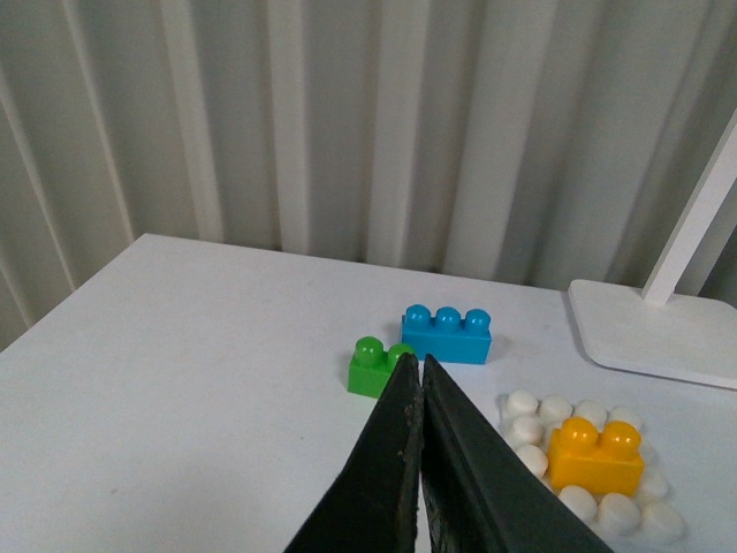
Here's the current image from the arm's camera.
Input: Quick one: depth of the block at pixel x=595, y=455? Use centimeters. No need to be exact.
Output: ~36 centimeters.
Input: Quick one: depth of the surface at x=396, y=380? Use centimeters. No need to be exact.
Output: ~9 centimeters.
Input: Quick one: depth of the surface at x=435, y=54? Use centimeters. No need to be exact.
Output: ~56 centimeters.
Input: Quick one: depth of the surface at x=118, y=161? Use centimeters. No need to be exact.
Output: ~69 centimeters.
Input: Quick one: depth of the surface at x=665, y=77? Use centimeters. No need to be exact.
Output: ~53 centimeters.
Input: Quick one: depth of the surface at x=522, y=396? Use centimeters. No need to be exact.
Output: ~44 centimeters.
